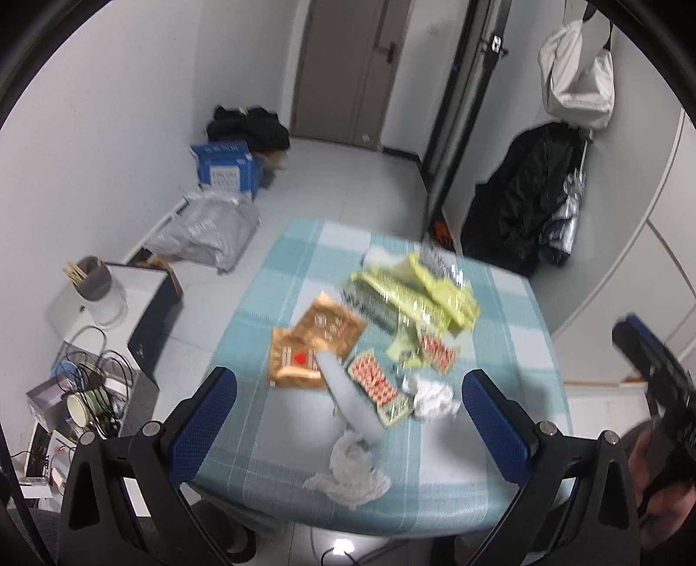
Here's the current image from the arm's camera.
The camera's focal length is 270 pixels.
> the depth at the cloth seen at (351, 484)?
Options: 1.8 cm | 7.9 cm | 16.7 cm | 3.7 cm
16.7 cm
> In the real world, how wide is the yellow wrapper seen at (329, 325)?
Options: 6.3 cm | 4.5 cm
6.3 cm
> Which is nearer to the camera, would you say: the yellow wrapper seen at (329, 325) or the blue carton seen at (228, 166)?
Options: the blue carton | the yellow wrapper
the yellow wrapper
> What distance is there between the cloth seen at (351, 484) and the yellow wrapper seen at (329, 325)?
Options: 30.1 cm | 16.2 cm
16.2 cm
